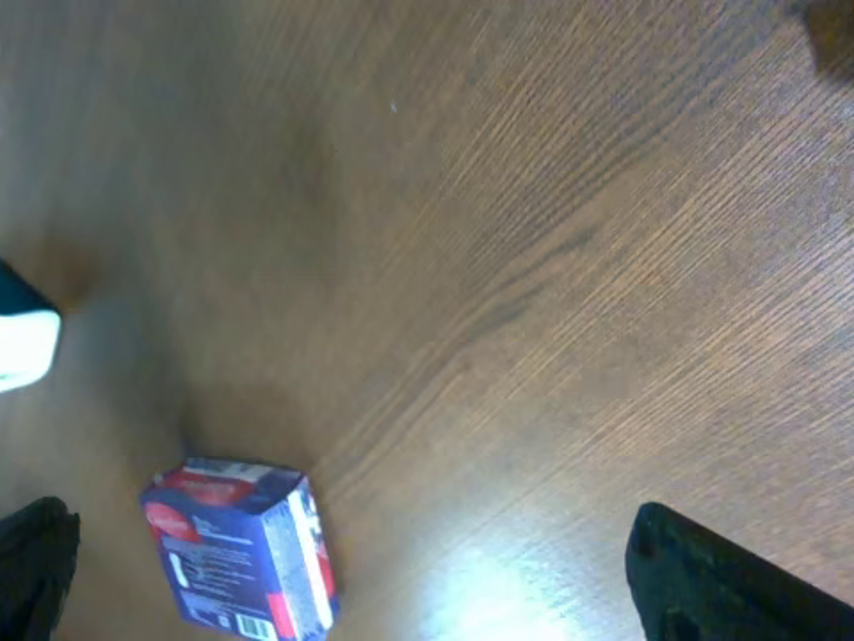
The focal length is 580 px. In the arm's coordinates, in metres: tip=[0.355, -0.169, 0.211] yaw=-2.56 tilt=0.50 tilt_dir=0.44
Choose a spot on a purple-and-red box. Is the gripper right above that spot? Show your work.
Purple-and-red box: at (230, 510)
Spot straight below the gripper: (568, 250)
Error right in the image ≈ -0.178 m
Error up in the image ≈ -0.183 m
Image right, in the arm's axes = (cos(yaw), sin(yaw)) = (cos(-2.56), sin(-2.56)) = (-0.836, -0.549)
Image up, in the arm's axes = (-sin(yaw), cos(yaw)) = (0.549, -0.836)
Move = error right × image right + error up × image up = -0.178 × (-0.836, -0.549) + (-0.183) × (0.549, -0.836) = (0.048, 0.251) m
Target = tip + move = (0.355, -0.169) + (0.048, 0.251) = (0.403, 0.082) m
Distance to move = √(0.048² + 0.251²) = 0.256 m
Lined up (within 0.02 m)? 0.256 ≥ 0.02, so no
